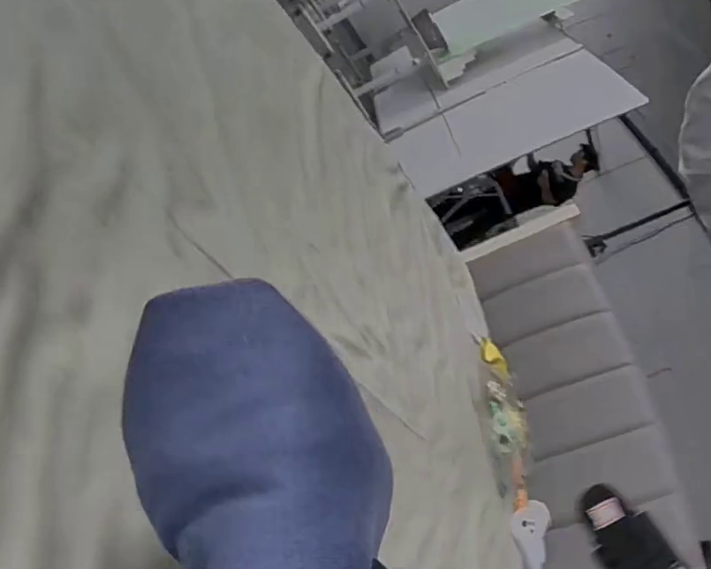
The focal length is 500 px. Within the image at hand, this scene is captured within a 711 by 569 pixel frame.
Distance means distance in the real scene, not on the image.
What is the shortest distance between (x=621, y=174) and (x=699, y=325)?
9.843ft

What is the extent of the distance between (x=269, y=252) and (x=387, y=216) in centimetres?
45.1

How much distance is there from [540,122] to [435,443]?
2.862 m

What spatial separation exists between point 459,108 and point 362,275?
10.909 ft

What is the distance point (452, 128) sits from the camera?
135.26 inches

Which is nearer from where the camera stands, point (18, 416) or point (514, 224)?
point (18, 416)

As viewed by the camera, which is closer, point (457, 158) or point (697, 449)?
point (457, 158)

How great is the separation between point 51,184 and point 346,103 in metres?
0.822

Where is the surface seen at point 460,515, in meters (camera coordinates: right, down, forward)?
(0.139, 0.287, 0.583)

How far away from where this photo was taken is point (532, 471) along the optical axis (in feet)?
3.452

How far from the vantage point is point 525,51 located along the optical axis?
11.862 ft

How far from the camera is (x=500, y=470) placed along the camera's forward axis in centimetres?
85.1

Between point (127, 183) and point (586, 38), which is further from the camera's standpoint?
point (586, 38)

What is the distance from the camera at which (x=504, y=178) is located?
4045 mm

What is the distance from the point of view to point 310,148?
1.998 ft

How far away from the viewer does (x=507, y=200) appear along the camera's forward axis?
4131 millimetres

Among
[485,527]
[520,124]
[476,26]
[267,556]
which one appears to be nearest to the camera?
[267,556]

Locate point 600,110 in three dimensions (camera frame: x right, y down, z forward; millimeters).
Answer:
(1482, -1068, 2736)

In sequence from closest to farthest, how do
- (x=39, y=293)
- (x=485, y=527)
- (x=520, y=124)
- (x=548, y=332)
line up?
(x=39, y=293)
(x=485, y=527)
(x=548, y=332)
(x=520, y=124)

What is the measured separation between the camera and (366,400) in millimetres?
455

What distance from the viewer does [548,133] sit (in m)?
2.846

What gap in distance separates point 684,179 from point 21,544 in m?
1.737

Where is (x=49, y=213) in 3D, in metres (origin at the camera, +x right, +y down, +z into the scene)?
(-0.141, -0.037, 0.205)
